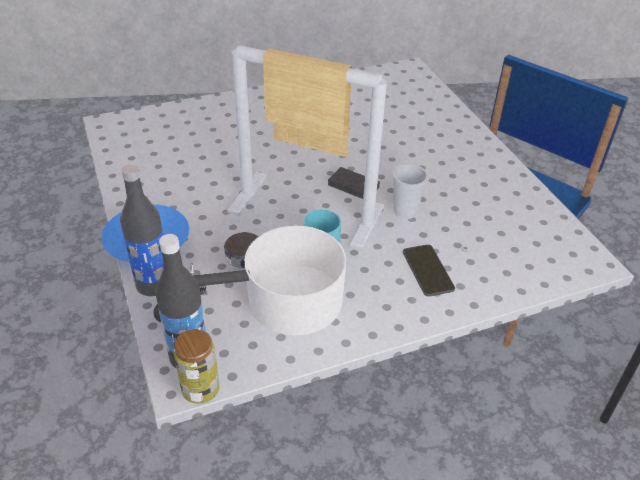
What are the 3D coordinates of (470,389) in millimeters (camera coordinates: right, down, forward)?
(513, 509, 2367)

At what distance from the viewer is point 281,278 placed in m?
1.483

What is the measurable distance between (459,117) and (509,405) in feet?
3.274

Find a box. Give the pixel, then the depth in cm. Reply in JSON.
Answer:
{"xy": [349, 182], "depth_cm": 170.3}

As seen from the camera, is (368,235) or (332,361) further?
(368,235)

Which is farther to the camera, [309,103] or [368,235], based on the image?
[368,235]

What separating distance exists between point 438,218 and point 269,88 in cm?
50.7

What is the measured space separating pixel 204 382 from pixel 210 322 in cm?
20.2

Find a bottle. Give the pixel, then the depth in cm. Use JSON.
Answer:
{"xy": [141, 233], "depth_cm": 132.5}

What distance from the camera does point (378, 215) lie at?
1632 millimetres

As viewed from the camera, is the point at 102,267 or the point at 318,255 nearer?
the point at 318,255

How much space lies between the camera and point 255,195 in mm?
1692

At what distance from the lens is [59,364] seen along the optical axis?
2.411 metres

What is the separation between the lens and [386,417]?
7.480 feet

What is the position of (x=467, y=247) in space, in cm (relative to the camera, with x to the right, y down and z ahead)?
(33.1, 1.7, 156.0)

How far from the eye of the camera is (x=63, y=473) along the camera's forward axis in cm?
211.5

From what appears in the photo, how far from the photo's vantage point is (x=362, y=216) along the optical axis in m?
1.589

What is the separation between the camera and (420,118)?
1.955 m

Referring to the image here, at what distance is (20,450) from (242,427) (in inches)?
27.19
